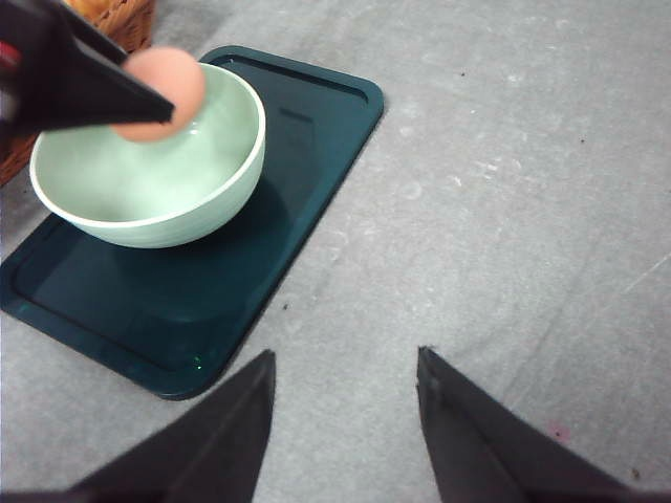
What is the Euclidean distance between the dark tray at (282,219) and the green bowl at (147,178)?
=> I get 9.8 cm.
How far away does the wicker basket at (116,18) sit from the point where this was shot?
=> Close to 34.6 cm.
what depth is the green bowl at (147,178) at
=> Estimated at 32.2 cm.
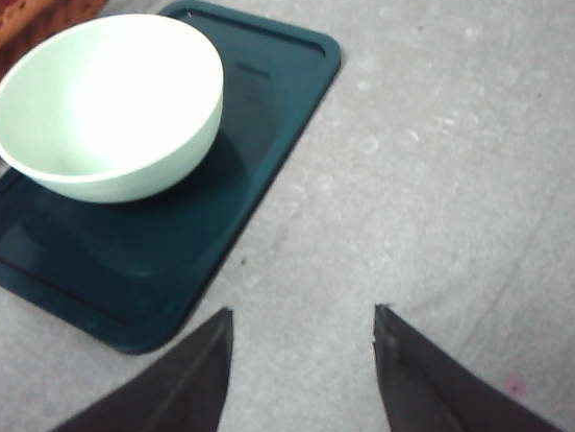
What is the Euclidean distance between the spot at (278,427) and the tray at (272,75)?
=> I get 24.2 cm.
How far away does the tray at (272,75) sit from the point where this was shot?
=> Close to 35.5 cm.
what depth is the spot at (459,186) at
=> Estimated at 29.7 cm.
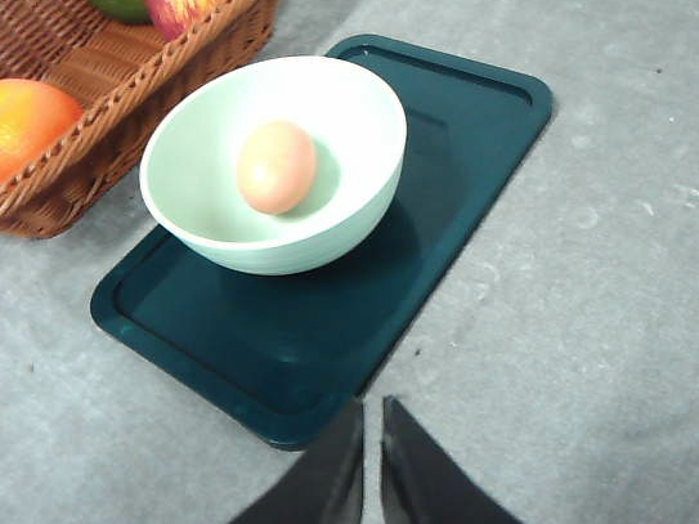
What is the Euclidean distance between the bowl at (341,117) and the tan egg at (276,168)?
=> I get 5.1 cm.
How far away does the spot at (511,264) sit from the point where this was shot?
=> Close to 30.0 cm.
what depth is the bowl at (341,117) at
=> Estimated at 33.3 cm.
